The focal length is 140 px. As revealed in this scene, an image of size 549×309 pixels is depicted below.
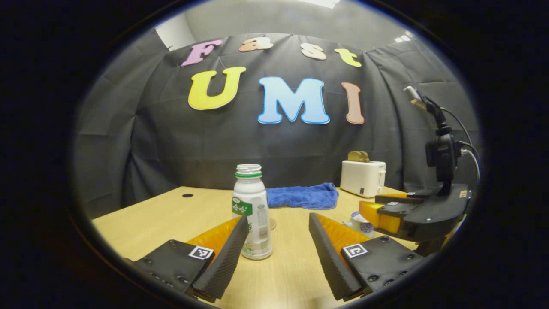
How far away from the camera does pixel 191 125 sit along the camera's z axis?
616 mm

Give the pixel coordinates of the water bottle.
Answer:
[252, 212]

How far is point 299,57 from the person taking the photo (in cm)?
65.5

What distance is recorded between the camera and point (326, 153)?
662 mm

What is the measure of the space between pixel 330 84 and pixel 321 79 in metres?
0.060

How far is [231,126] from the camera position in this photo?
632mm

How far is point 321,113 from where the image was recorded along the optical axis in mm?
655

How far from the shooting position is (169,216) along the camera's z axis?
306 mm

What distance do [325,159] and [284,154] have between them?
21.2 centimetres

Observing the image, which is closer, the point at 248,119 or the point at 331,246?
the point at 331,246

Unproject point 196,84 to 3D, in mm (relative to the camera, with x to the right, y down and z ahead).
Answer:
(-471, -493, 615)

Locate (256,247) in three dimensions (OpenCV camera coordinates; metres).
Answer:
(-0.032, 0.180, 0.189)

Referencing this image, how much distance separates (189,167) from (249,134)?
0.376 metres

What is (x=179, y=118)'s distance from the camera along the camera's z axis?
610 mm

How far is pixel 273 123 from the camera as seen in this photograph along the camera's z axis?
645 millimetres

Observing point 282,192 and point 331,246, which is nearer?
point 331,246

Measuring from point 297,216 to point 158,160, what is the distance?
82.0 cm

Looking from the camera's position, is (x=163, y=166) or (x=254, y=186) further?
(x=163, y=166)

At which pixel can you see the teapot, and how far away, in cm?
[359,223], 20.3 cm
